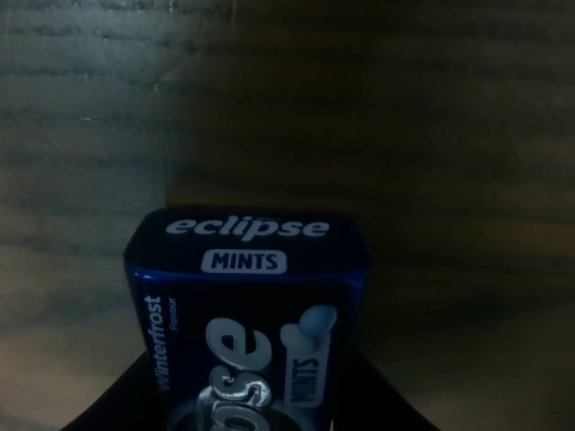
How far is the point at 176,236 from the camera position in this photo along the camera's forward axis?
0.205 feet

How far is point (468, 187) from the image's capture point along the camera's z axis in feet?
0.25

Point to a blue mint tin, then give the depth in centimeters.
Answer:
[248, 313], 5.6 centimeters

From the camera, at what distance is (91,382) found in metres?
0.10

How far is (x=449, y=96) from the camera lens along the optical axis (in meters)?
0.07

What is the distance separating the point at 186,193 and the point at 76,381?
6.5 centimetres

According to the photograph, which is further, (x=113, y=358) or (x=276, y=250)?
(x=113, y=358)

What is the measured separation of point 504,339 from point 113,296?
0.294ft

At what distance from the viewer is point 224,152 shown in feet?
0.23

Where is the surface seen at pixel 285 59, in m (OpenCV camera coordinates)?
(0.000, -0.026, 0.064)

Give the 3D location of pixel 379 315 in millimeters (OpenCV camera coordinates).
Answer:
(20, 22, 89)

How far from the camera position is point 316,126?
0.228 ft

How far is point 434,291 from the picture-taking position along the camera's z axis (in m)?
0.09

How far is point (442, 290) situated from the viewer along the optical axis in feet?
0.28

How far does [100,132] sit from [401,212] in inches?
2.30

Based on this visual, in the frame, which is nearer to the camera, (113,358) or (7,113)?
(7,113)
